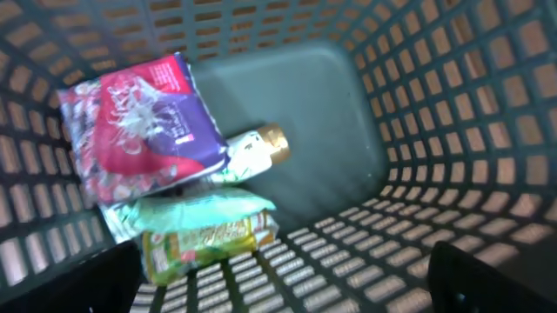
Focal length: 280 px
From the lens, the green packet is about 269mm away.
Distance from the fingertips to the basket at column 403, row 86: 306mm.
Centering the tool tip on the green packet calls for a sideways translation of 96mm to the left.
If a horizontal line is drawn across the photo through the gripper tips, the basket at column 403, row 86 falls above it.
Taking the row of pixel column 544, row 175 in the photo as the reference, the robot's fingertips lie below it.
